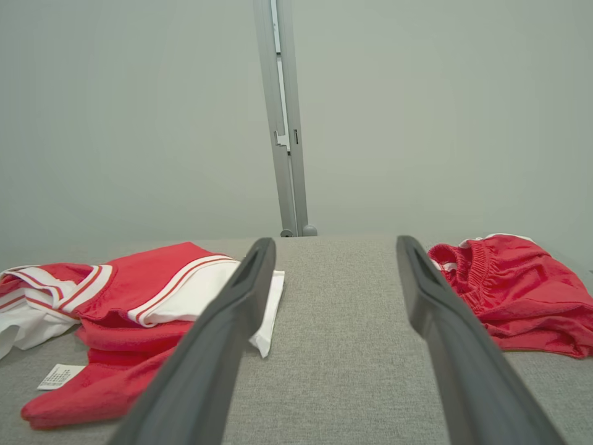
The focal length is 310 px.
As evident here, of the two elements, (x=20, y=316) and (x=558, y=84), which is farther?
(x=558, y=84)

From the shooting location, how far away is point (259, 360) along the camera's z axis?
0.908 feet

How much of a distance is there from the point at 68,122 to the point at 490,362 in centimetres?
100.9

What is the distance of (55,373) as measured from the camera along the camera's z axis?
0.934 feet

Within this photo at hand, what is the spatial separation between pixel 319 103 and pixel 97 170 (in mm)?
616

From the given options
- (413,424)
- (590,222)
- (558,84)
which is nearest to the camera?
(413,424)

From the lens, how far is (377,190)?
79.5 cm

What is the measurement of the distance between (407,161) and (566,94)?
392mm

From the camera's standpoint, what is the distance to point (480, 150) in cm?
71.8

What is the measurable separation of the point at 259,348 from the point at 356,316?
4.06 inches

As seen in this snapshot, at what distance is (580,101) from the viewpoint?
2.099 ft

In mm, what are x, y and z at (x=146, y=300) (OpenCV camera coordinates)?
(-138, 72, 292)

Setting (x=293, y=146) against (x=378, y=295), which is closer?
(x=378, y=295)

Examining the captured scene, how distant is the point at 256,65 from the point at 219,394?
0.757 metres

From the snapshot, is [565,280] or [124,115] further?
[124,115]

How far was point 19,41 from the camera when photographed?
73.8 cm

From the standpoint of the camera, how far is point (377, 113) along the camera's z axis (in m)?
0.720

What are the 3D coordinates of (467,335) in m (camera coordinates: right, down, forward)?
(0.039, 0.026, 0.066)

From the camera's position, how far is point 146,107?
77.1cm

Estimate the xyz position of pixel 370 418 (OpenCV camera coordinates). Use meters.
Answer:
(0.055, 0.146, 0.220)

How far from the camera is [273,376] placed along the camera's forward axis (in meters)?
0.260

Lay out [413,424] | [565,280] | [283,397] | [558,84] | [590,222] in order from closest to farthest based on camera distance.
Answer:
[413,424], [283,397], [565,280], [558,84], [590,222]

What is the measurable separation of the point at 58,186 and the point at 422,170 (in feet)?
3.249
